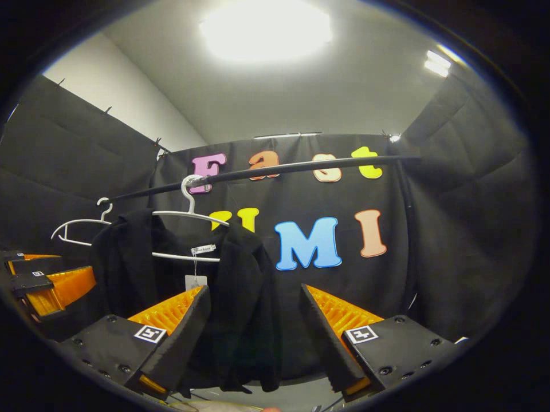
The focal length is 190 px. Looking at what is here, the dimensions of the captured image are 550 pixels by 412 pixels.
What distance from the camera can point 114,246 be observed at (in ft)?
0.726

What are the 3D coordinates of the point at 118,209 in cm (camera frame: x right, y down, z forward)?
(-95.6, 1.9, 82.2)

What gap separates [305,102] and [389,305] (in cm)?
276.6

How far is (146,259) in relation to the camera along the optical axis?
24.1 centimetres

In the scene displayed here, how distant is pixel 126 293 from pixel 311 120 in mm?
3069

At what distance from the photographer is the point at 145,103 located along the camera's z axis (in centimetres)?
161.5

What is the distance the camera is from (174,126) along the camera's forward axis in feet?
7.472

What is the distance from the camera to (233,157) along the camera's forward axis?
122.8 cm

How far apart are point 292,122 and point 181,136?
1.804m

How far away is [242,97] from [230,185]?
74.59 inches

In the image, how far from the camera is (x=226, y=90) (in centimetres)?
196.1

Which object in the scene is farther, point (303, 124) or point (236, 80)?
point (303, 124)

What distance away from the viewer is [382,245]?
806 millimetres

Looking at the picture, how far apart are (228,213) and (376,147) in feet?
3.650

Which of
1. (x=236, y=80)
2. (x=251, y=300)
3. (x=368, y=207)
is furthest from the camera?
(x=236, y=80)

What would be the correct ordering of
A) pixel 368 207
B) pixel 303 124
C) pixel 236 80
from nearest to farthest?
pixel 368 207, pixel 236 80, pixel 303 124

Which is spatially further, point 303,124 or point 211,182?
point 303,124

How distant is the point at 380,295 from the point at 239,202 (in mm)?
985

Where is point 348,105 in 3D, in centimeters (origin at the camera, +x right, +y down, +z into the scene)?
(114.2, -169.8, 219.8)

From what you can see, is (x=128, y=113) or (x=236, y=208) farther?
(x=128, y=113)

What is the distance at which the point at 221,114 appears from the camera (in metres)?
2.456

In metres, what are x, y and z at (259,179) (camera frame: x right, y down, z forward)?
(-0.095, -0.186, 1.117)

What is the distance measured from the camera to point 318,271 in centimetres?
81.4
